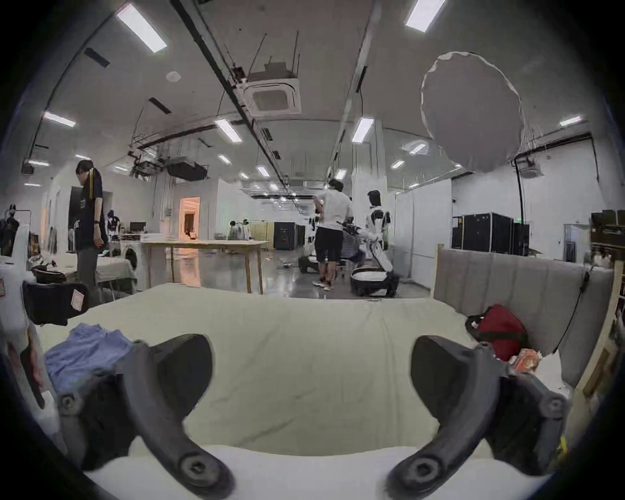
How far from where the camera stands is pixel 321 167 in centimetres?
796.0

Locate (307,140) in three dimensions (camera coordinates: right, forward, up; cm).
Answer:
(-22.3, 664.1, 441.8)

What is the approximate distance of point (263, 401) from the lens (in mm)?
330

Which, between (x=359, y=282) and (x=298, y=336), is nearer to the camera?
(x=298, y=336)

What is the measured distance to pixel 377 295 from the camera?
2.446 metres

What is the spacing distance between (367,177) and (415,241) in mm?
3512

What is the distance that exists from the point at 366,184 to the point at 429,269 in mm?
3983

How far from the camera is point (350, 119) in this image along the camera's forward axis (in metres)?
5.395

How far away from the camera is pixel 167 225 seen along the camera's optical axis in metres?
6.103

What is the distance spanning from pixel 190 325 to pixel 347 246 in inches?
107.00

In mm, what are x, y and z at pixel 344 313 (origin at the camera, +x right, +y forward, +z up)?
(165, 904, -324)

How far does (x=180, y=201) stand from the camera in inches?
252.99

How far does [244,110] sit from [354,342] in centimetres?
484.0

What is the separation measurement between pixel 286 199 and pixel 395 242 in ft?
18.398

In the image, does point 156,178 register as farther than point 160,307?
Yes

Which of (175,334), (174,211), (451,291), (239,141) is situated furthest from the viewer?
(174,211)

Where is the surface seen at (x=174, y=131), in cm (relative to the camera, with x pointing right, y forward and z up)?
(-417.7, 379.1, 357.7)

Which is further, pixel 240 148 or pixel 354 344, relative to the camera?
pixel 240 148

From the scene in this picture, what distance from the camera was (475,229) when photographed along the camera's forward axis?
3.005 m

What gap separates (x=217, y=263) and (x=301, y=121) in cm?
553.3

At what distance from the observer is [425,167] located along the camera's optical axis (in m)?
6.897

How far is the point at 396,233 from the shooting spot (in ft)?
12.427

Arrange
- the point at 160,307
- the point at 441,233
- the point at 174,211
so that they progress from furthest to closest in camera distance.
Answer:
the point at 174,211 → the point at 441,233 → the point at 160,307
